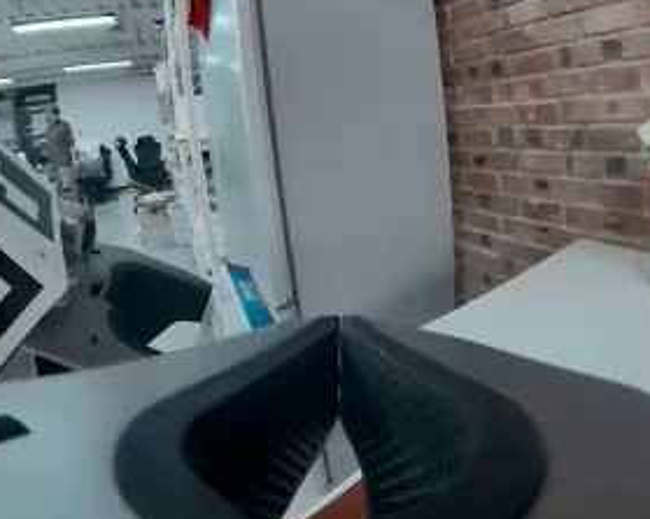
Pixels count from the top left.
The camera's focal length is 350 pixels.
The depth of the point at column 266, row 159 is 66.7 cm.
The distance between the camera and the point at column 145, row 157 comes out to 422.8 cm.
The point at column 557, row 50 has a depth from the camera of 57.2 cm.
From the viewpoint of this photo, the point at column 611, row 268 is 56.1 cm away.
Seen from the camera, the point at column 383, row 182 lies at a depth of 82.2 cm.
Looking through the camera, the point at column 152, row 310 is about 23.2 cm away.
